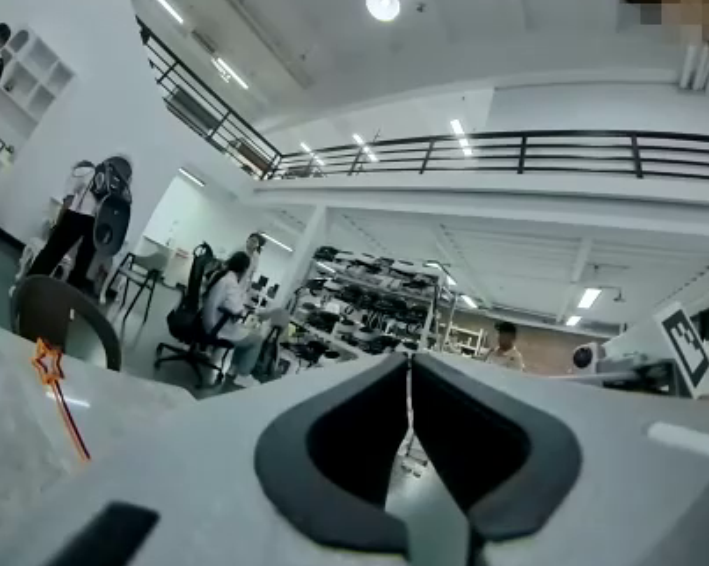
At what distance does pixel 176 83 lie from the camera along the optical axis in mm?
3877

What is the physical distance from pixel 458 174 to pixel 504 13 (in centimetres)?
321.2

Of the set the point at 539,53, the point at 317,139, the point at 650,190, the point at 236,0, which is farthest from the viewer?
the point at 317,139

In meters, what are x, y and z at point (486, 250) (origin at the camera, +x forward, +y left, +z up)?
(3.681, -1.976, 0.441)

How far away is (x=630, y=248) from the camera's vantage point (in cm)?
215.1

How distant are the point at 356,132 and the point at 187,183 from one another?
4.371m

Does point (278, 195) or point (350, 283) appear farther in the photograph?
point (278, 195)

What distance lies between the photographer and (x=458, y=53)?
11.264 ft

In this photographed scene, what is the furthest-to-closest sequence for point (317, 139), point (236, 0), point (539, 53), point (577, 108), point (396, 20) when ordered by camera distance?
point (317, 139), point (236, 0), point (396, 20), point (539, 53), point (577, 108)

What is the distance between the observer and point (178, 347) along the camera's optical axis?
2539 mm

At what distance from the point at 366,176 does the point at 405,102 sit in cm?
300.1

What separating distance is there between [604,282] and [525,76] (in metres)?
3.535

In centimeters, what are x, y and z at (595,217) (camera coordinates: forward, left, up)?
(180.3, -222.0, 51.7)

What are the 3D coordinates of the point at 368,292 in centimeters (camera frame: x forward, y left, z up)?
(318.6, -16.1, -11.7)

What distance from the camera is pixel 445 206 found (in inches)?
110.11

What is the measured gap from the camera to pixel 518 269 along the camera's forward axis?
12.795 ft

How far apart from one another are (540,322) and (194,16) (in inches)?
468.42

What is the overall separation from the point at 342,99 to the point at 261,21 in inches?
108.67

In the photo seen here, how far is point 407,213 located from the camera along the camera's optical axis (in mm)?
3170

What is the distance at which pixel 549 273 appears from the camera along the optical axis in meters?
3.566

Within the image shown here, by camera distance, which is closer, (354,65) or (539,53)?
(539,53)

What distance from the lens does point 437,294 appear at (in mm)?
2533

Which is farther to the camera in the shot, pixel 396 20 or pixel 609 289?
pixel 396 20
